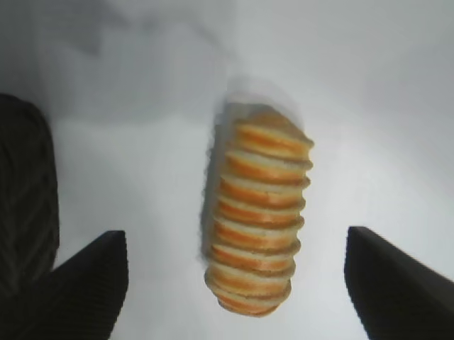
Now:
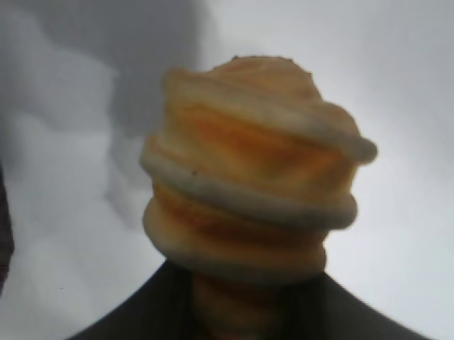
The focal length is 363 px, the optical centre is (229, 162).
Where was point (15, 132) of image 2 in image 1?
out of view
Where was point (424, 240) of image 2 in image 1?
[425, 204]
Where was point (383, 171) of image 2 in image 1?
[382, 126]
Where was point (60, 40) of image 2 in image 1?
out of view
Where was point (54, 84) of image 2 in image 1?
out of view
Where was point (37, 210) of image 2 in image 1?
out of view
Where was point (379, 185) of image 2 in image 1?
[378, 142]
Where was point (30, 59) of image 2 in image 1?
out of view
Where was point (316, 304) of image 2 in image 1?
on the gripper
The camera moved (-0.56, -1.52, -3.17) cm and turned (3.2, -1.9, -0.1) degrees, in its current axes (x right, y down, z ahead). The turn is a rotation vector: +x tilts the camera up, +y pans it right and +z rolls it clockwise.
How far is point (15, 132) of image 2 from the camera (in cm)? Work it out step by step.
In image 1: out of view, so can't triangulate
Estimated depth ≈ 23.8 cm
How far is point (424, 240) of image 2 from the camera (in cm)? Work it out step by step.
In image 1: (425, 204)
Lens distortion: small
Corrected for the turn = (425, 204) rotated by (-3.2, 1.9, 0.1) degrees = (442, 226)
Shift in x = 442 - 424 = 18 px
Pixels from centre = 442 - 229 = 213 px
Depth = (focal length × move right - pixels from centre × move ahead) / shift = (363 × (-0.56) - 213 × (-3.17)) / 18 = (-203.28 - (-675.21)) / 18 = 471.93 / 18 = 26.2 cm
